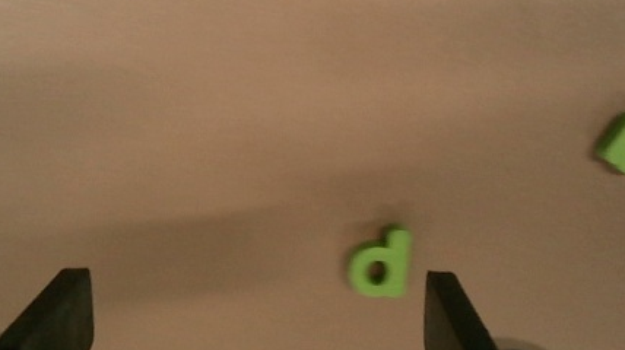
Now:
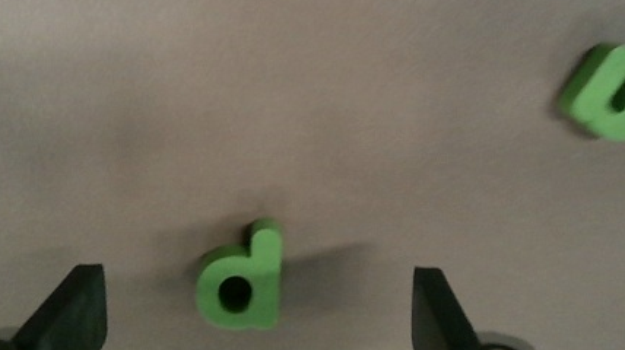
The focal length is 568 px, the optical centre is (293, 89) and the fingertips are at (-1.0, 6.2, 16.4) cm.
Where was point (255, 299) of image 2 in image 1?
[390, 277]
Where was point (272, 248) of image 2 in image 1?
[403, 243]
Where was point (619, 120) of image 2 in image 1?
out of view
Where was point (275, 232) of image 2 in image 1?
[405, 232]
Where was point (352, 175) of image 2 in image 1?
[456, 195]
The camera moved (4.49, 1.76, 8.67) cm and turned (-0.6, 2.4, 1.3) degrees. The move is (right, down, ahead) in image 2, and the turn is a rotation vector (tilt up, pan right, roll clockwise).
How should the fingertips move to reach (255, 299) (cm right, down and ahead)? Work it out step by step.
Match in image 1: (390, 277)
Lens distortion: small
Without the rotation = (390, 277) rotated by (0.6, -2.4, -1.3) degrees = (370, 267)
Shift in x = 370 - 255 = 115 px
Pixels from centre = 370 - 293 = 77 px
Depth = (focal length * move right - pixels from centre * move ahead) / shift = (568 * 4.49 - 77 * 8.67) / 115 = (2550.32 - 667.59) / 115 = 1882.73 / 115 = 16.4 cm
Right of the camera = (x - centre x) * depth / focal length = (255 - 293) * 16.4 / 568 = -1.1 cm
Down from the camera = (y - centre y) * depth / focal length = (299 - 89) * 16.4 / 568 = 6.1 cm
From the fingertips = (right, down, depth) - fingertips = (-1.1, 6.1, 16.4) - (-1.0, 6.2, 16.4) = (-0.1, -0.1, 0.0) cm
Would closing now pinch that exact spot? yes
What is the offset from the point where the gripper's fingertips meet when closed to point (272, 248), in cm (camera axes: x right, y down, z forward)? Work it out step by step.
Match in image 1: (403, 243)
Lens distortion: small
Without the rotation = (403, 243) rotated by (0.6, -2.4, -1.3) degrees = (382, 233)
Shift in x = 382 - 272 = 110 px
Pixels from centre = 382 - 293 = 89 px
Depth = (focal length * move right - pixels from centre * move ahead) / shift = (568 * 4.49 - 89 * 8.67) / 110 = (2550.32 - 771.63) / 110 = 1778.69 / 110 = 16.2 cm
Right of the camera = (x - centre x) * depth / focal length = (272 - 293) * 16.2 / 568 = -0.6 cm
Down from the camera = (y - centre y) * depth / focal length = (248 - 89) * 16.2 / 568 = 4.5 cm
From the fingertips = (right, down, depth) - fingertips = (-0.6, 4.5, 16.2) - (-1.0, 6.2, 16.4) = (0.4, -1.7, -0.2) cm
Would closing now pinch that exact spot? maybe
